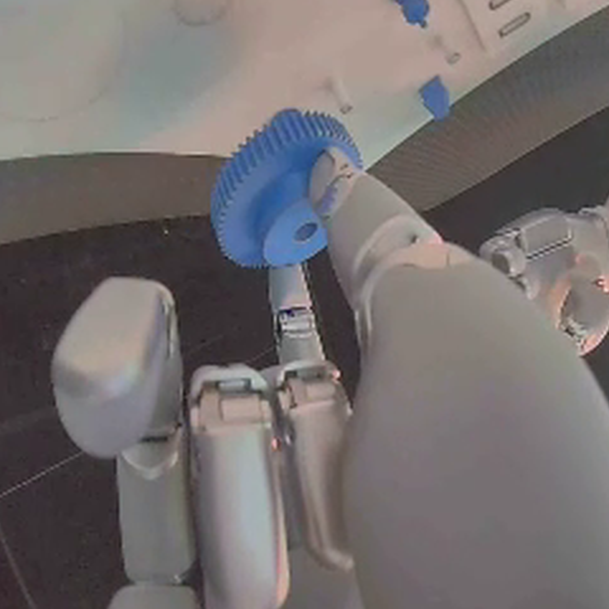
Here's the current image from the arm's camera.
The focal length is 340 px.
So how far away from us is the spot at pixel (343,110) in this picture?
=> ~201 millimeters
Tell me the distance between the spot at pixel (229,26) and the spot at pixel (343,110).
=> ~88 millimeters
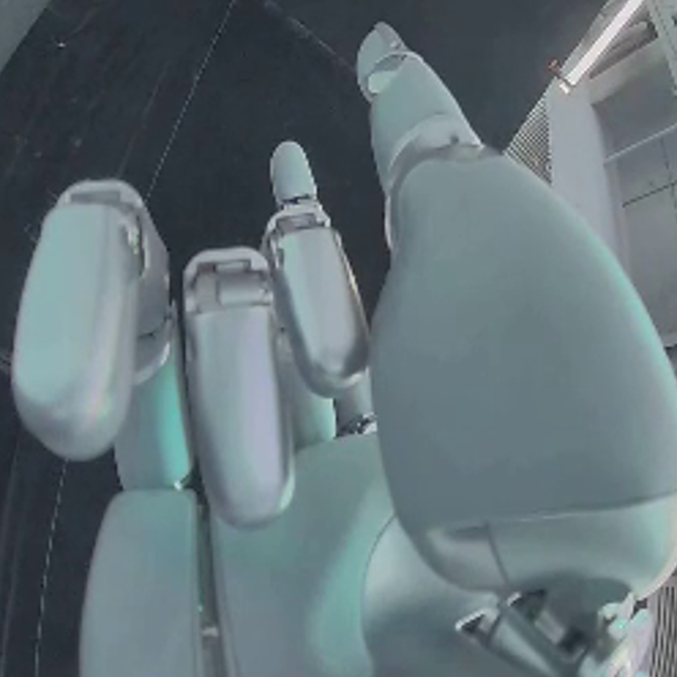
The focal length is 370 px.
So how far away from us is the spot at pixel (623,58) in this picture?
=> ~1862 millimeters
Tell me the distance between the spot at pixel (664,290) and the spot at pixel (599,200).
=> ~771 millimeters
